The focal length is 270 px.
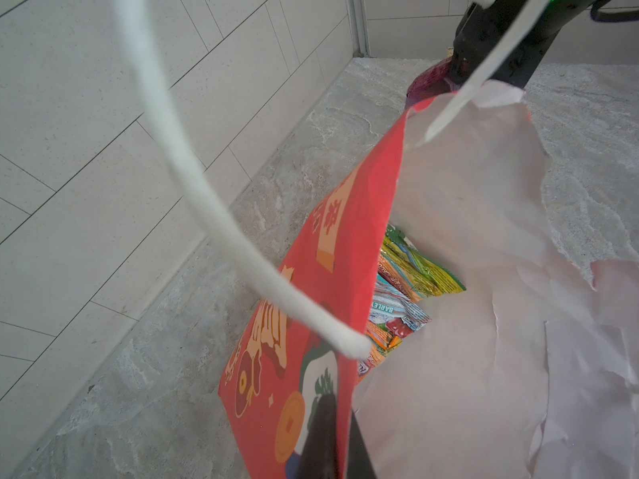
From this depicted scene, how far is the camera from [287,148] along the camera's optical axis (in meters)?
0.601

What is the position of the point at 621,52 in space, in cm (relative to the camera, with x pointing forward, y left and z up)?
(50.2, -57.3, 33.0)

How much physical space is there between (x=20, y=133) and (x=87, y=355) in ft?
1.027

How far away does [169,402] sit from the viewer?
37.1 cm

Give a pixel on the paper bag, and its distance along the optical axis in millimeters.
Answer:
(333, 232), 124 millimeters

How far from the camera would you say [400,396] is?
0.291m

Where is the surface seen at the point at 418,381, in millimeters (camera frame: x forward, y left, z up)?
(293, -113, -152)

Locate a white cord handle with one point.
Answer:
(191,178)

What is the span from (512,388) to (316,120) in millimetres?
577

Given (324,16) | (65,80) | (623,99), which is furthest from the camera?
(324,16)

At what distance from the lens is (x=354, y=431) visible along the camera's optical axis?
6.8 cm

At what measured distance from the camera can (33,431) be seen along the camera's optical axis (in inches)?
15.97

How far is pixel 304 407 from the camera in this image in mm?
110

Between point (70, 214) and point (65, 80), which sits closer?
point (65, 80)

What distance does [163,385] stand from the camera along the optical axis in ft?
1.270

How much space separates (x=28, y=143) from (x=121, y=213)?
12.3 cm

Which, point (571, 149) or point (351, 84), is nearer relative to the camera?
point (571, 149)

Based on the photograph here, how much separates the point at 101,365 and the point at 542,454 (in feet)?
1.974

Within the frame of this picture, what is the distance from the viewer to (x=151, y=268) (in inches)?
19.17
